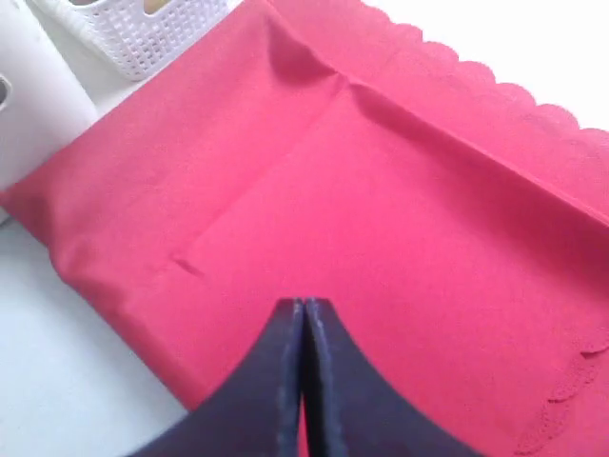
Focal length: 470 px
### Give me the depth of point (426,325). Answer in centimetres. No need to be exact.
The depth of point (426,325) is 30 cm.

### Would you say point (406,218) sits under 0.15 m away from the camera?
no

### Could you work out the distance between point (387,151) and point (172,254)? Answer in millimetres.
The distance from point (387,151) to point (172,254) is 177 mm.

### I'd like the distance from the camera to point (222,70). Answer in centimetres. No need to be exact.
In this image, the depth of point (222,70) is roughly 39 cm.

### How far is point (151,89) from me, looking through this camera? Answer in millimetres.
Point (151,89) sits 367 mm from the camera.

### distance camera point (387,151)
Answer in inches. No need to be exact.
The z-distance from the camera to point (387,151) is 14 in.

